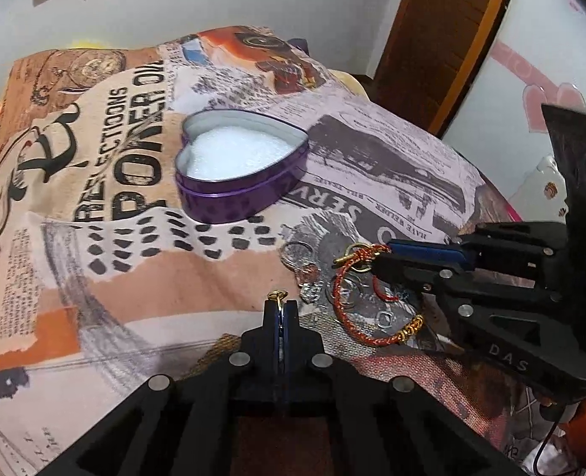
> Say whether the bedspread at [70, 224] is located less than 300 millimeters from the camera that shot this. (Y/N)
Y
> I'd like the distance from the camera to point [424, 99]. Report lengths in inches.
Looks like 60.9 inches.
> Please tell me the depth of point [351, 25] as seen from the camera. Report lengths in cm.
Approximately 139.1 centimeters.
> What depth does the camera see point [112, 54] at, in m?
That's 0.335 meters.
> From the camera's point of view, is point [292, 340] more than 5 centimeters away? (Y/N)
Y
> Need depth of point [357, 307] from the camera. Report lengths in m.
Looks like 0.138 meters.
